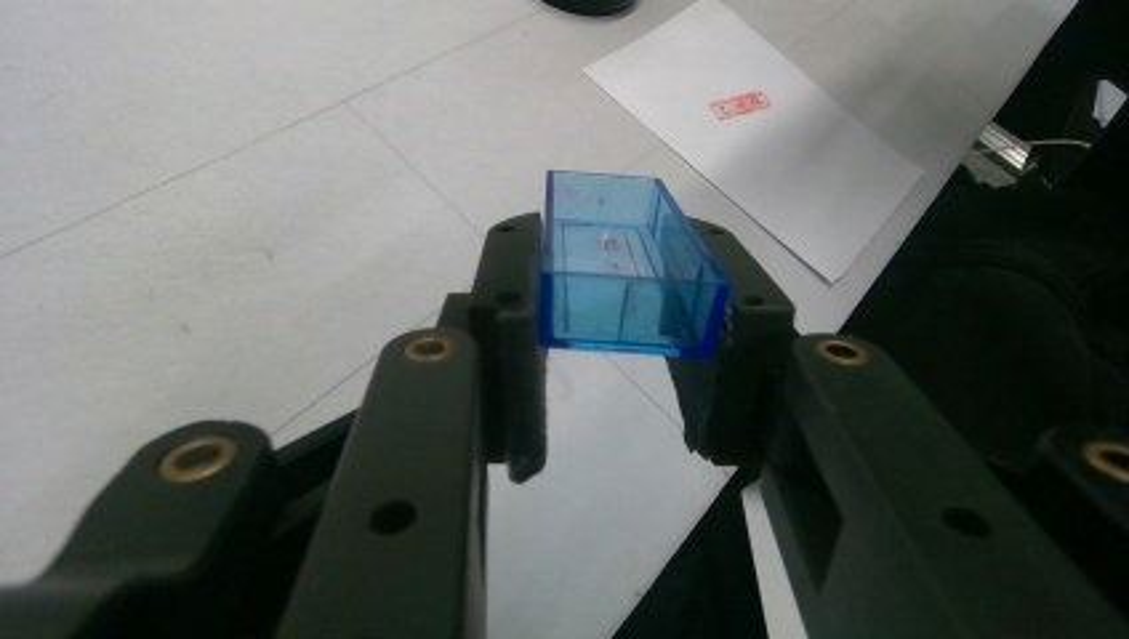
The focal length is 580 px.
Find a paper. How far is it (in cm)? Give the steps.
Location: (704, 81)
Opposite edges: (647, 35), (877, 229)
Size in pixels = sqrt((877 - 647)^2 + (229 - 35)^2) = 301 px
Physical size: about 14.6 cm
Distance = focal length * physical size / size in pixels = 580 * 14.6 / 301 = 28.1 cm
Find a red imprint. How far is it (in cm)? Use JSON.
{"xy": [730, 107], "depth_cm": 28.1}
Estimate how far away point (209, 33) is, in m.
0.222
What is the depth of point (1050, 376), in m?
0.235
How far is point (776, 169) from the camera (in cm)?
26.8
